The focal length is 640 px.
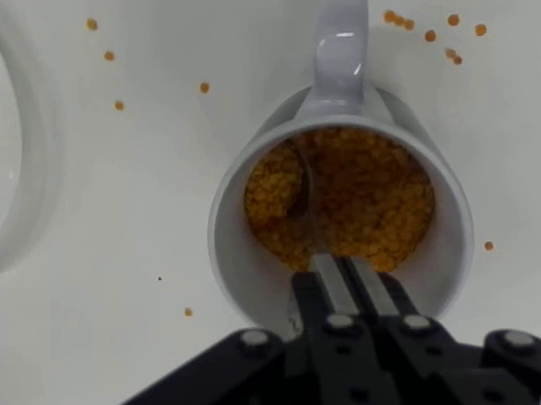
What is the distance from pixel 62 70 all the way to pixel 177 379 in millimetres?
237

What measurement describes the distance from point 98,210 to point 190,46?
0.10 meters

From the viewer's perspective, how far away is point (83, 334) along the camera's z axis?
0.36 m

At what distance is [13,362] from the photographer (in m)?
0.37

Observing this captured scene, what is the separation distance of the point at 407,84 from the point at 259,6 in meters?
0.07

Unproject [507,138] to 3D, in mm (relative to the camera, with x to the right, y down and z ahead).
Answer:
(104, -28, 292)

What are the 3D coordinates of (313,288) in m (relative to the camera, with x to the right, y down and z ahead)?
(0.010, 0.021, 0.157)

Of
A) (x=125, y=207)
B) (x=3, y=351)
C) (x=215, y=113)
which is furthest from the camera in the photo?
(x=3, y=351)

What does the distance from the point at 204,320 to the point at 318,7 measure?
17.0 cm

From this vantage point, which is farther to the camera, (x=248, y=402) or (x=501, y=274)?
(x=501, y=274)

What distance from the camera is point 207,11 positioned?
0.29 meters

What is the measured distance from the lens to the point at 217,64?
29.7 centimetres

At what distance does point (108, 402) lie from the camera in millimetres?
371

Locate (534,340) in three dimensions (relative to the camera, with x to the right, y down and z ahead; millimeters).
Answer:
(51, 27, 128)

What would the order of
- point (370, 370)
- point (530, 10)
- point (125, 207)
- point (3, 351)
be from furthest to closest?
point (3, 351) > point (125, 207) > point (530, 10) > point (370, 370)

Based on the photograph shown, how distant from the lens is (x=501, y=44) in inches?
11.01

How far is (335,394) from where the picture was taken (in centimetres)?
10.0

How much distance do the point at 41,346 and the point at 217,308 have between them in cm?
11.1

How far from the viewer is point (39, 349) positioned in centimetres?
36.5

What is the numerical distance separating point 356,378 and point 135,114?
0.23 meters

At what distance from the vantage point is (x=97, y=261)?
34.0cm

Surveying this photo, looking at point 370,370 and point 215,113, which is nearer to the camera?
point 370,370

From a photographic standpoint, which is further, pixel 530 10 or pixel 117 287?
pixel 117 287
